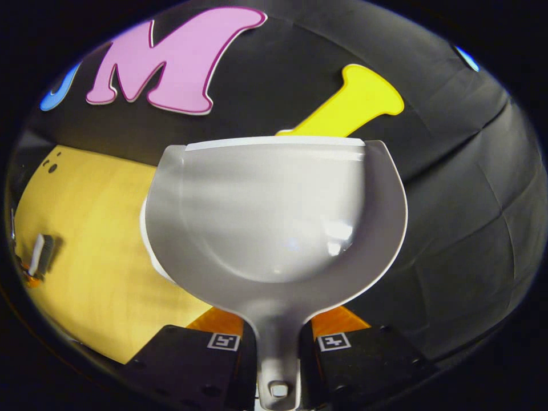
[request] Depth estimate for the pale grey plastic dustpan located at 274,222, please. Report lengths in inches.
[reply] Approximately 6.2 in.
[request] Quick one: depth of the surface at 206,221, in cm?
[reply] Approximately 15.6 cm.
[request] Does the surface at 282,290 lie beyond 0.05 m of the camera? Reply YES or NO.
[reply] YES.
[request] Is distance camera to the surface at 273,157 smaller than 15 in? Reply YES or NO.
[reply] YES.
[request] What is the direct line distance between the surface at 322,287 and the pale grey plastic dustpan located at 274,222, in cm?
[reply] Approximately 7.3 cm.
